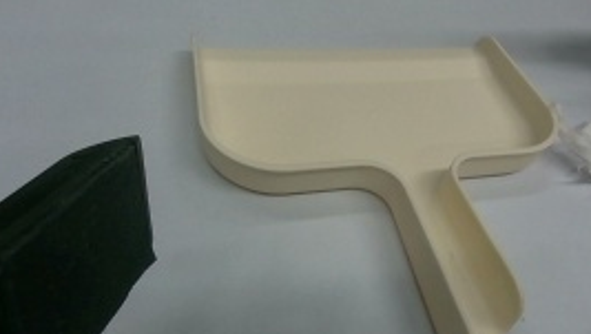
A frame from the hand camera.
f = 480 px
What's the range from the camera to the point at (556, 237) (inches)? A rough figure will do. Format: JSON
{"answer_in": 8}
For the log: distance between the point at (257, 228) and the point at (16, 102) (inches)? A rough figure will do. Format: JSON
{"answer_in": 5}
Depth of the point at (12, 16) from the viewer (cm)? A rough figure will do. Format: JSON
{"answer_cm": 26}
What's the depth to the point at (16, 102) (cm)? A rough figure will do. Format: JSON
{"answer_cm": 22}
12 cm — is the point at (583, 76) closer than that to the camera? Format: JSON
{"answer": false}
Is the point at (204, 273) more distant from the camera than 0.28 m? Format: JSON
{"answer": false}
